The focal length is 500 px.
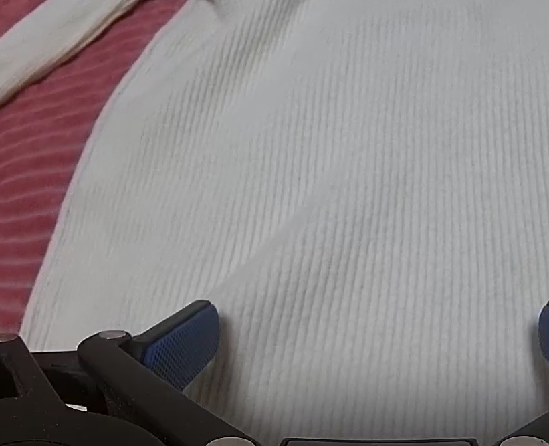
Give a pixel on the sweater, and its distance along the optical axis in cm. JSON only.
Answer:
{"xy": [429, 90], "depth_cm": 20.5}

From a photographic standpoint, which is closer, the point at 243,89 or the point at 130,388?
the point at 130,388

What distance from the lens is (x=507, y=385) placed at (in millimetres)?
142

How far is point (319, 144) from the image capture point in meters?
0.20

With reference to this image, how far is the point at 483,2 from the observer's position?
22.3 centimetres

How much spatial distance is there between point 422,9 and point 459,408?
0.624 feet

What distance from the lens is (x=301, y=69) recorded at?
0.23 metres

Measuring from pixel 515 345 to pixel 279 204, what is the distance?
0.336 ft

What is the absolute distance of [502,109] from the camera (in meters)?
0.19

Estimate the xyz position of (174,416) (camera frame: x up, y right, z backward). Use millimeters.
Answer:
(-31, -17, -75)

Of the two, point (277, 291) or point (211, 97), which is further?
point (211, 97)

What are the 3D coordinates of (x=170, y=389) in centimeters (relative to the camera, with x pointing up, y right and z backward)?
(-2.9, -1.9, -8.3)

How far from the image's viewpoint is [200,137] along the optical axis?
8.79 inches

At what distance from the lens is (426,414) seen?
0.14m

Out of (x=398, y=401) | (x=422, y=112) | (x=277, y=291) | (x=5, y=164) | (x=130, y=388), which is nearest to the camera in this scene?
(x=130, y=388)

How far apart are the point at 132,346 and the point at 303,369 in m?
0.07

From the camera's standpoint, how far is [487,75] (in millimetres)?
200
